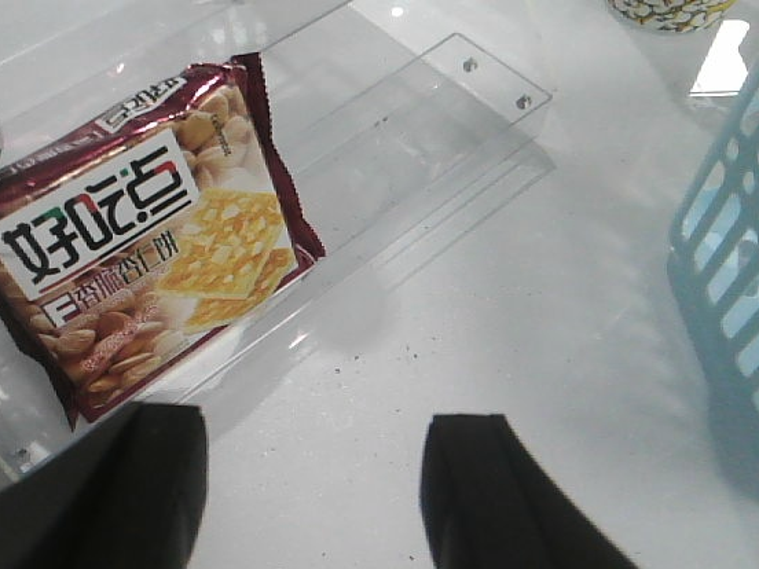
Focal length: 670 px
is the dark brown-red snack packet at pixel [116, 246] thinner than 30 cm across yes
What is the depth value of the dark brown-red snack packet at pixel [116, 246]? 10.6 in
